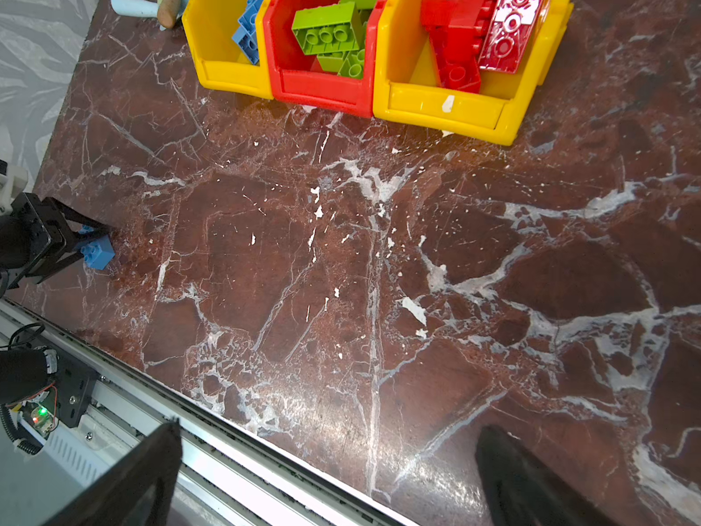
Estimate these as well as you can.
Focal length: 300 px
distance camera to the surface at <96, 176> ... 45.0 centimetres.
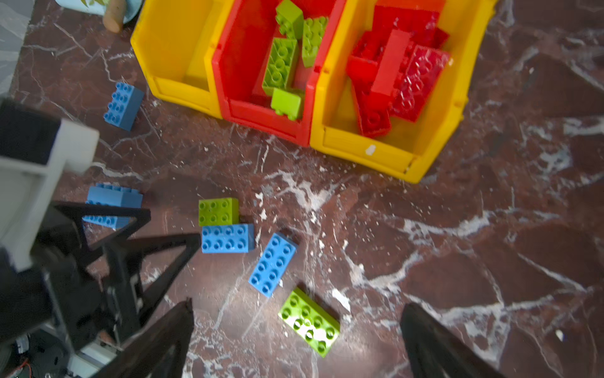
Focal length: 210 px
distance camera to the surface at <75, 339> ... 13.5 centimetres.
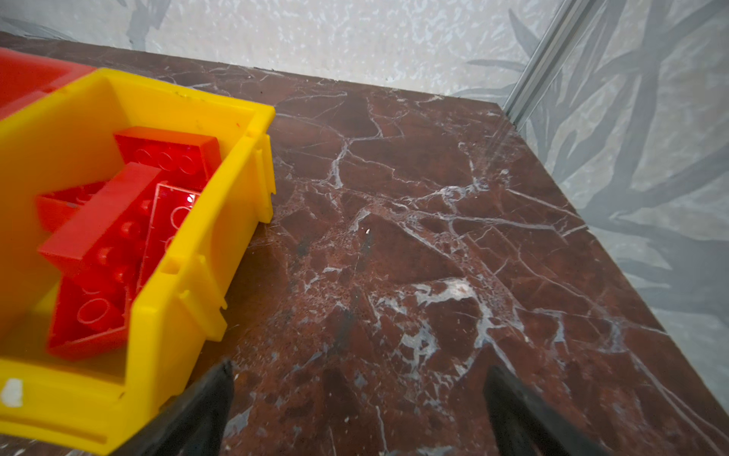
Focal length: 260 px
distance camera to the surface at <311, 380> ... 15.2 centimetres.
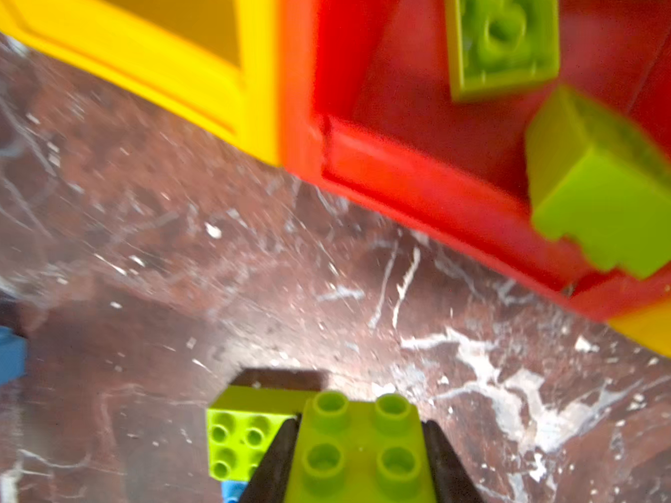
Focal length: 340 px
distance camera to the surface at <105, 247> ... 17.4 centimetres.
